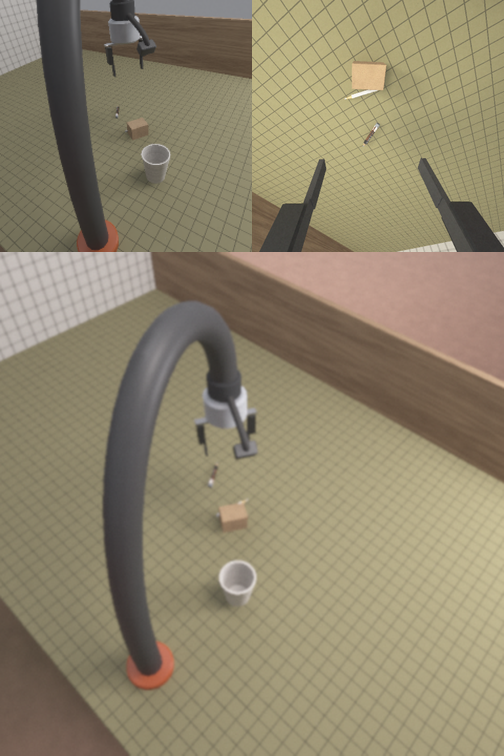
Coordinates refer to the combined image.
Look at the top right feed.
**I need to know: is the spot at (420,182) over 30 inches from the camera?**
Nope

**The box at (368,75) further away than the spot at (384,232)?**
Nope

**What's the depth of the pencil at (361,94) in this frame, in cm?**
~29.7 centimeters

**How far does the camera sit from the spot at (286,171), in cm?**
~41.2 centimeters

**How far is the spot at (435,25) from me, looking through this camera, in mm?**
~256 millimeters

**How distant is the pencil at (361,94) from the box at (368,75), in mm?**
~63 millimeters

